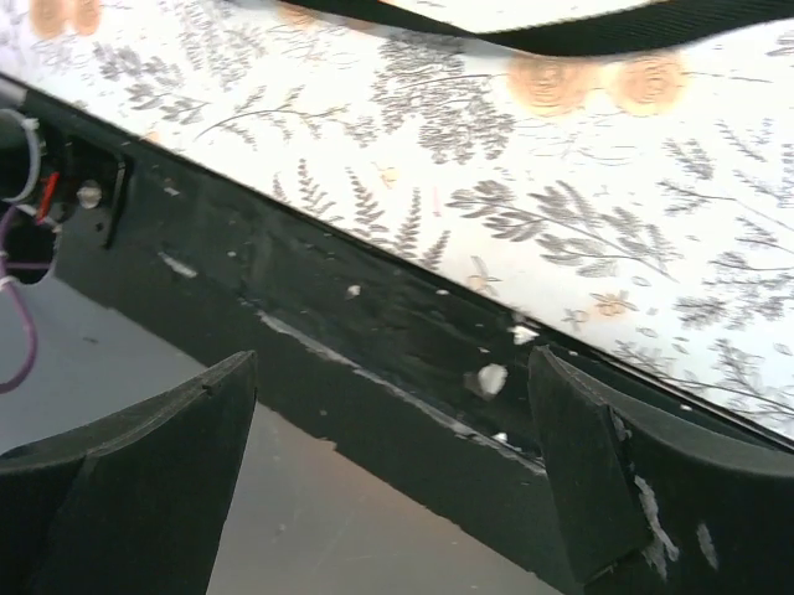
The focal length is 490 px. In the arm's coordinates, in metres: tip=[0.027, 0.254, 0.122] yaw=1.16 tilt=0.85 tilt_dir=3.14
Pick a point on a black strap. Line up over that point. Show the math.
Black strap: at (658, 25)
Going straight down, the gripper lands at: (485, 319)
Gap right in the picture ≈ 0.072 m
Gap up in the picture ≈ 0.131 m
Picture right, in the arm's axes = (cos(yaw), sin(yaw)) = (cos(1.16), sin(1.16)) = (0.399, 0.917)
Picture up, in the arm's axes = (-sin(yaw), cos(yaw)) = (-0.917, 0.399)
Move = gap right × picture right + gap up × picture up = 0.072 × (0.399, 0.917) + 0.131 × (-0.917, 0.399) = (-0.091, 0.118) m
New position = tip + move = (0.027, 0.254) + (-0.091, 0.118) = (-0.064, 0.372) m
Distance to move = √((-0.091)² + 0.118²) = 0.149 m
Lined up to begin with (within 0.02 m)? 0.149 ≥ 0.02, so no
